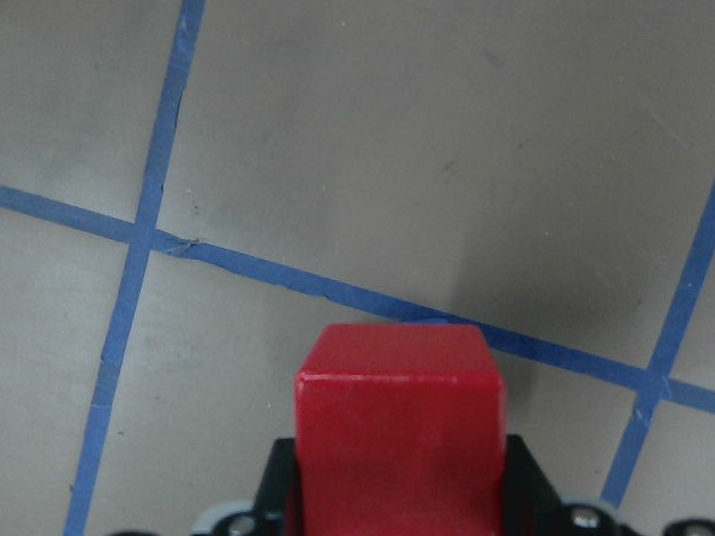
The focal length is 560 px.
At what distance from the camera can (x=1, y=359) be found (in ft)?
0.88

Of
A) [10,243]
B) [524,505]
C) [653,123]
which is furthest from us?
[10,243]

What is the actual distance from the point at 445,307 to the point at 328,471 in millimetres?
122

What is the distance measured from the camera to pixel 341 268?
0.25 metres

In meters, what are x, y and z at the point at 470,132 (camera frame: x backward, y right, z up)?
(-0.238, 0.048, 0.058)

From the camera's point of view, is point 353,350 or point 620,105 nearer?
point 353,350

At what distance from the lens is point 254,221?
250 millimetres

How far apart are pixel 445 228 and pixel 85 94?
0.17 m

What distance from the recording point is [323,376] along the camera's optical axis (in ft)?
0.46

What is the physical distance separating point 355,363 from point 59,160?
186mm

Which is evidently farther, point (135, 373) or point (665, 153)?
point (135, 373)

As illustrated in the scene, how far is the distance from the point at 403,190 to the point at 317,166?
0.127 ft

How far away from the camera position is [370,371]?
0.14m

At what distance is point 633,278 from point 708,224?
3.8 centimetres

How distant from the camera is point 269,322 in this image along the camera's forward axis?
255 millimetres

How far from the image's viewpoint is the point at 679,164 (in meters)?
0.23

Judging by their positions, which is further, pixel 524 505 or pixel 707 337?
pixel 707 337

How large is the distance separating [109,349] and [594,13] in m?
0.26

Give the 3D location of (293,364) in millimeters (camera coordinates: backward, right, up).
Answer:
(-257, -29, -44)

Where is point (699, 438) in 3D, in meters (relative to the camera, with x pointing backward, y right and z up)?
(-0.248, 0.152, -0.076)

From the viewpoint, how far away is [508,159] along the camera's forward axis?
0.24 metres

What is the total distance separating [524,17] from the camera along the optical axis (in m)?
0.23

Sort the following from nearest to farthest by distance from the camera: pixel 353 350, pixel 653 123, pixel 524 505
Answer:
1. pixel 524 505
2. pixel 353 350
3. pixel 653 123
